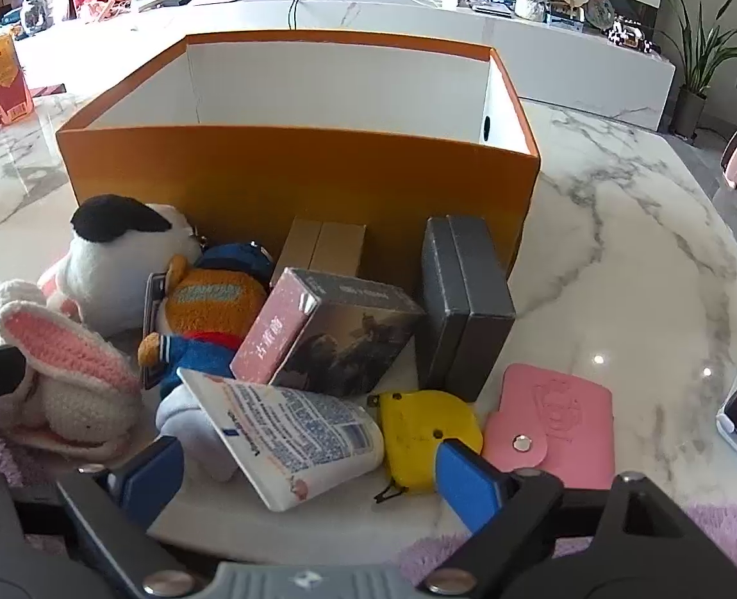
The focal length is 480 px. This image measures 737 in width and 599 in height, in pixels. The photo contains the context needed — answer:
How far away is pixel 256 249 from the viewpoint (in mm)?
267

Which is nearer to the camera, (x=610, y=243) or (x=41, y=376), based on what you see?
(x=41, y=376)

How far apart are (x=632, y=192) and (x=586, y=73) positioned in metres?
1.408

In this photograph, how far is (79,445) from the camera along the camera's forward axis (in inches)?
8.27

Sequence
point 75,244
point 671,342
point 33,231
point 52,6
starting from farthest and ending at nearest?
point 52,6, point 33,231, point 671,342, point 75,244

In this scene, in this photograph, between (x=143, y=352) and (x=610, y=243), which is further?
(x=610, y=243)

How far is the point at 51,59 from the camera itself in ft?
5.143

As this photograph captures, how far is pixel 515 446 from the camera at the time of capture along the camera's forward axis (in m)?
0.223

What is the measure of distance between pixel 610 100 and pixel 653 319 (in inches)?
64.94

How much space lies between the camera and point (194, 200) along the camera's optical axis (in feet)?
0.898

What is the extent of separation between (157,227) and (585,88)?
1796mm

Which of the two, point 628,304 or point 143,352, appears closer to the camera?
point 143,352

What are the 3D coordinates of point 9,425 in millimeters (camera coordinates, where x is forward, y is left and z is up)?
(199, 192, -66)

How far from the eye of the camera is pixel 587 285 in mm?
341

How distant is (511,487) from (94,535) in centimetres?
8.4

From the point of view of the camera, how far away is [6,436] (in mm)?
202

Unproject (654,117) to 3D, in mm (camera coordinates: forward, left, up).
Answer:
(1579, -1157, 733)

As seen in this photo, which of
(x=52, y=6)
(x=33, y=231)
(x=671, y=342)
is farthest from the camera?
(x=52, y=6)

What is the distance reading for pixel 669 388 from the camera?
0.915 ft

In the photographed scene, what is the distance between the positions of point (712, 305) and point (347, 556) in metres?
0.359

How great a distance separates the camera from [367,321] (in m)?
0.214

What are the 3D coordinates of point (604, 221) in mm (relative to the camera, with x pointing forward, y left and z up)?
(404, -219, 74)

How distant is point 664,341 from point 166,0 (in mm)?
2013
